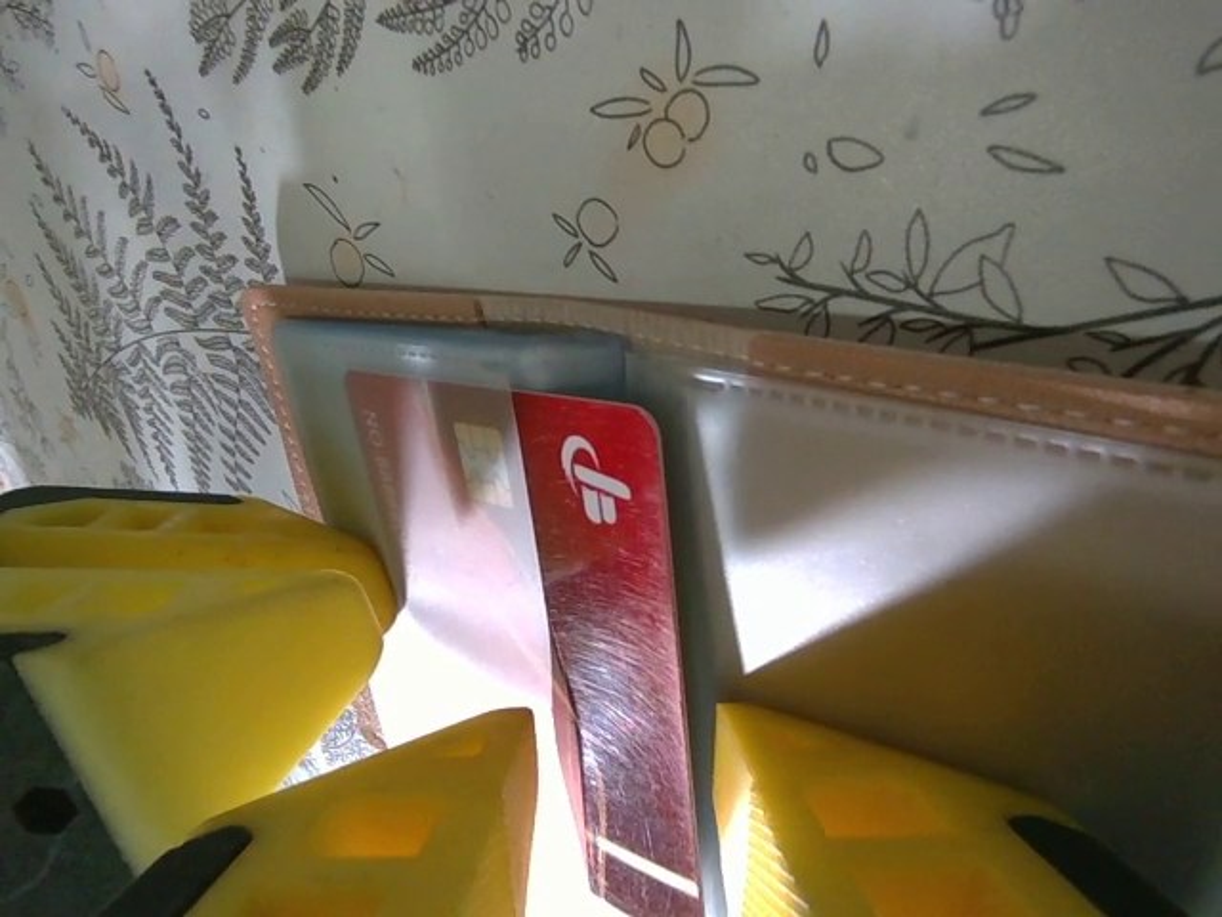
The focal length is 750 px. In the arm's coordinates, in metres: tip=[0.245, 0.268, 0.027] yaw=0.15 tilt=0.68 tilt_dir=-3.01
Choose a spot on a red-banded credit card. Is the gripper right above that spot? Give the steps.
Red-banded credit card: pixel (611, 574)
Where the gripper would land: (649, 718)
Offset right in the image ≈ -0.005 m
Offset up in the image ≈ 0.021 m
Image right, in the arm's axes = (cos(yaw), sin(yaw)) = (cos(0.15), sin(0.15)) = (0.989, 0.149)
Image up, in the arm's axes = (-sin(yaw), cos(yaw)) = (-0.149, 0.989)
Move = offset right · image right + offset up · image up = -0.005 · (0.989, 0.149) + 0.021 · (-0.149, 0.989) = (-0.008, 0.020) m
Goal = tip + move = (0.245, 0.268) + (-0.008, 0.020) = (0.237, 0.288) m
Length of the move = √((-0.008)² + 0.020²) = 0.022 m
Lined up (within 0.02 m)? 0.022 ≥ 0.02, so no
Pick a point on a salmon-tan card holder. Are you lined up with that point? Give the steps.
Salmon-tan card holder: pixel (955, 373)
Where the gripper would land: (649, 718)
Offset right in the image ≈ 0.028 m
Offset up in the image ≈ 0.050 m
Image right, in the arm's axes = (cos(yaw), sin(yaw)) = (cos(0.15), sin(0.15)) = (0.989, 0.149)
Image up, in the arm's axes = (-sin(yaw), cos(yaw)) = (-0.149, 0.989)
Move = offset right · image right + offset up · image up = 0.028 · (0.989, 0.149) + 0.050 · (-0.149, 0.989) = (0.020, 0.054) m
Goal = tip + move = (0.245, 0.268) + (0.020, 0.054) = (0.265, 0.322) m
Length of the move = √(0.020² + 0.054²) = 0.058 m
Lined up (within 0.02 m)? 0.058 ≥ 0.02, so no
